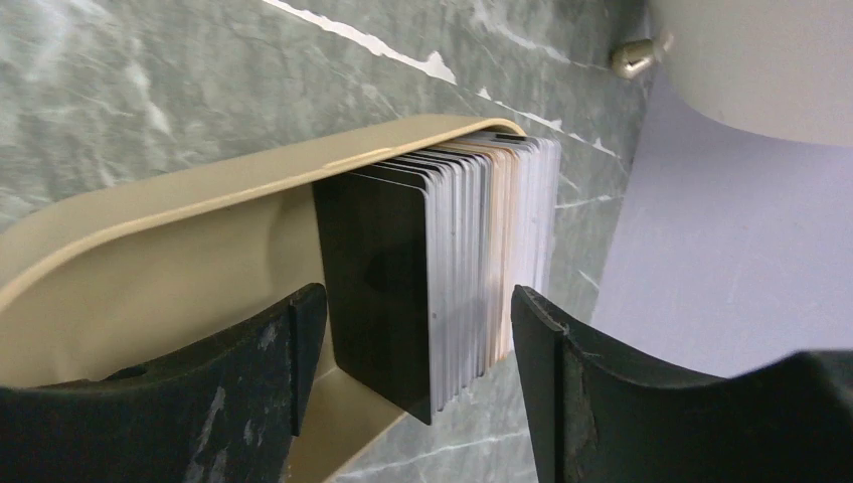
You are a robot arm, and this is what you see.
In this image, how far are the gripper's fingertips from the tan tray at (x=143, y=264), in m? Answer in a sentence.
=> Distance from the claw tips to the tan tray at (x=143, y=264) is estimated at 0.082 m.
